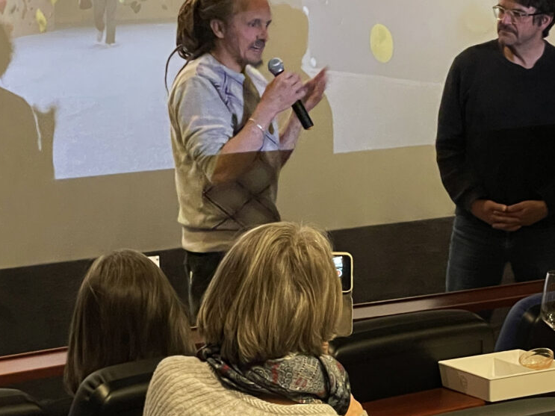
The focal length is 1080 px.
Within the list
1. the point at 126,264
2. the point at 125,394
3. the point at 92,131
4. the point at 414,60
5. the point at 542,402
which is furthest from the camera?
the point at 414,60

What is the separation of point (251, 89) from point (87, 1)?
2.14 ft

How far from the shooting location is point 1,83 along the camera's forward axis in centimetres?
328

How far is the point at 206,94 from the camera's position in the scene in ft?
11.9

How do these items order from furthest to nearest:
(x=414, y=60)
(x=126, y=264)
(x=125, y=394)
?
(x=414, y=60), (x=126, y=264), (x=125, y=394)

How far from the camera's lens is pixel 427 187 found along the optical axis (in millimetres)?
4185

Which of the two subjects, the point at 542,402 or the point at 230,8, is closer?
the point at 542,402

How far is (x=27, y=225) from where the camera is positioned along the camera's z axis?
3.39 metres

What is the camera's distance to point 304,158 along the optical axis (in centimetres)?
388

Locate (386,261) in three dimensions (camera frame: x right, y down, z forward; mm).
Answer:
(418, 204, 4114)

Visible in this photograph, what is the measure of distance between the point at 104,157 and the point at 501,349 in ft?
4.66

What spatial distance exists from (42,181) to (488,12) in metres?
1.90

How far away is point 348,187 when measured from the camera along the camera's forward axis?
4.00 m

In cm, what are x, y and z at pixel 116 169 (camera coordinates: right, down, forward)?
(-52, -12, 352)

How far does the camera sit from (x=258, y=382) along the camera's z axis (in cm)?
200

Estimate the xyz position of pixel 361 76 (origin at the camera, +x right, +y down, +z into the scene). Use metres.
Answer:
(0.31, -0.49, 3.97)

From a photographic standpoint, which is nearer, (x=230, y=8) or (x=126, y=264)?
(x=126, y=264)

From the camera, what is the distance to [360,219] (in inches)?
159

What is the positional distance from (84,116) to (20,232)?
41 centimetres

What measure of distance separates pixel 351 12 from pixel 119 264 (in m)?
1.53

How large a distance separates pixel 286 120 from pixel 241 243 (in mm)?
1715

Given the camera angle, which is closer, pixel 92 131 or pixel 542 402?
pixel 542 402

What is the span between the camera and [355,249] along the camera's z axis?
4040 millimetres
